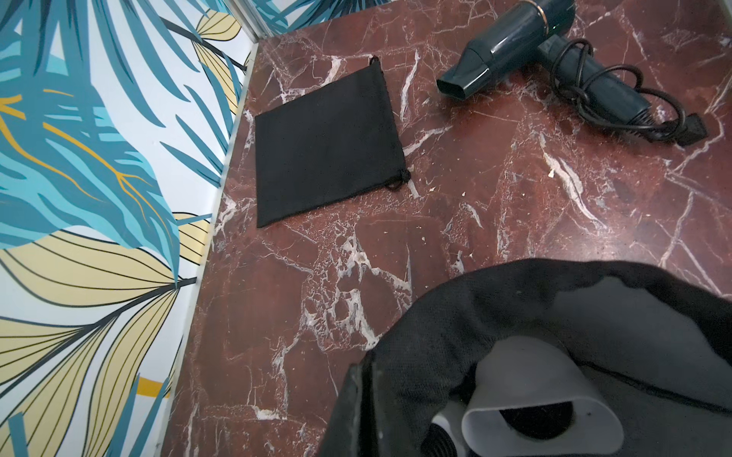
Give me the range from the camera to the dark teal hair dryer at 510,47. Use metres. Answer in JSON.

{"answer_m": 0.310}

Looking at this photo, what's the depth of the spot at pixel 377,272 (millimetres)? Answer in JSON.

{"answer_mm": 337}

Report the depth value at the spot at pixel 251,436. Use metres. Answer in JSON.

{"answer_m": 0.325}

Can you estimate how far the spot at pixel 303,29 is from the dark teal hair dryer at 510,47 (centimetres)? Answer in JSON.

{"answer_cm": 41.5}

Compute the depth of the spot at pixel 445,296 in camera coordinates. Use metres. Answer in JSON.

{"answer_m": 0.125}

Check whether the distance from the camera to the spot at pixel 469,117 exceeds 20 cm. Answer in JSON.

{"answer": true}

